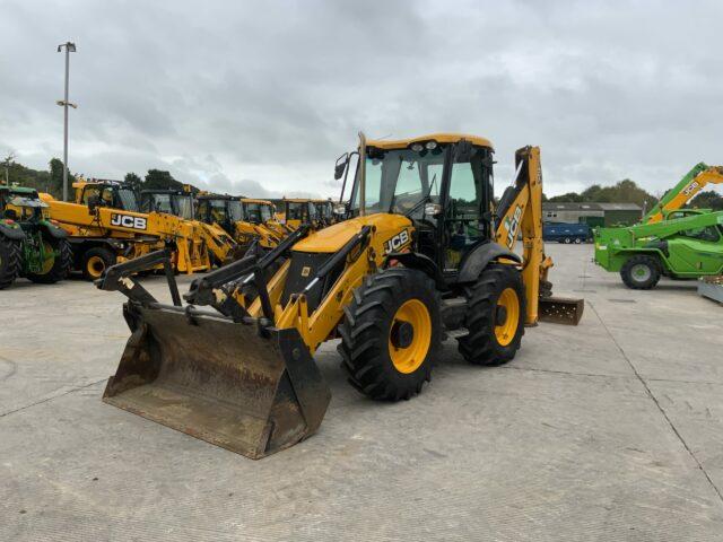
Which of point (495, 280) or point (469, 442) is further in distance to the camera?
point (495, 280)

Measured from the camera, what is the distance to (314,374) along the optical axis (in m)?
3.86

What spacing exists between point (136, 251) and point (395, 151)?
32.7 ft

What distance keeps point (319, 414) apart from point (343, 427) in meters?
0.34

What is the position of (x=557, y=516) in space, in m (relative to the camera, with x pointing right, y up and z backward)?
(1.06, -1.33, -2.99)

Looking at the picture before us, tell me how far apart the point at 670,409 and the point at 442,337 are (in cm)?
203

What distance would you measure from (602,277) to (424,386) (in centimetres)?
1395

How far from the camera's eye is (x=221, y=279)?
13.0ft

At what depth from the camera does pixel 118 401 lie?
454 cm

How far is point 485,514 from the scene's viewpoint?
9.86ft

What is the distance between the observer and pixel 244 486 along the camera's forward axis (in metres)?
3.26

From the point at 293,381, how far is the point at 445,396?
5.73ft

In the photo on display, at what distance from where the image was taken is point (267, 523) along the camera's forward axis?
9.48 feet

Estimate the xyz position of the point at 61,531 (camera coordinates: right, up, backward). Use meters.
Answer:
(-1.52, -1.32, -2.79)

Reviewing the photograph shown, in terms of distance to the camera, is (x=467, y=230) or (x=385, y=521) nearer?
(x=385, y=521)

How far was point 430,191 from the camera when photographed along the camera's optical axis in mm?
5754

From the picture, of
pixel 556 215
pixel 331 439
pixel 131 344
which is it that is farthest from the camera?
pixel 556 215

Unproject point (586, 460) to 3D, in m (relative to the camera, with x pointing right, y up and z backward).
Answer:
(1.51, -1.27, -3.69)

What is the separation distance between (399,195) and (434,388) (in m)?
2.06

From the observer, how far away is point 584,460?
3.69 meters

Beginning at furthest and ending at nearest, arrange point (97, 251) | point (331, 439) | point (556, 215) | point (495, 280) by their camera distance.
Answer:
point (556, 215)
point (97, 251)
point (495, 280)
point (331, 439)

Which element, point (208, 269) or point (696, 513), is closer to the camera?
point (696, 513)

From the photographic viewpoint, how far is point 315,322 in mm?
4359
